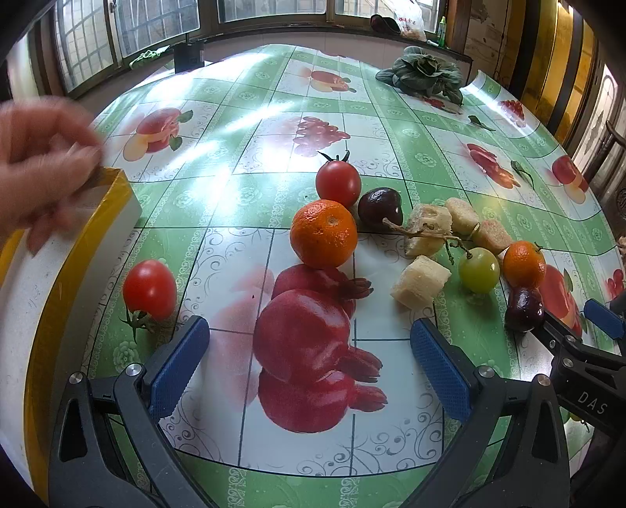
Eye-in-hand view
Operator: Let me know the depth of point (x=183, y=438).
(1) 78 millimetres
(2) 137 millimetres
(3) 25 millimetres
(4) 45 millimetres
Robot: 1
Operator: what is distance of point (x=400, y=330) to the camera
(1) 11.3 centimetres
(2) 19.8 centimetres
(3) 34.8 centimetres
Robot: 1
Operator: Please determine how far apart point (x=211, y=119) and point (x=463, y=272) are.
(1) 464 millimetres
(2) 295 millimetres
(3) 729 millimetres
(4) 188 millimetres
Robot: 2
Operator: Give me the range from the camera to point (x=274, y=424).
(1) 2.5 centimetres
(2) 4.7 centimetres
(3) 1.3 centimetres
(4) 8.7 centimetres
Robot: 4
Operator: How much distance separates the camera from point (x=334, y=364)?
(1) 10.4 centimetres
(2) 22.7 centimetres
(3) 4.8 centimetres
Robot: 1
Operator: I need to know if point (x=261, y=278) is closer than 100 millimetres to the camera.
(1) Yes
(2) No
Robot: 2
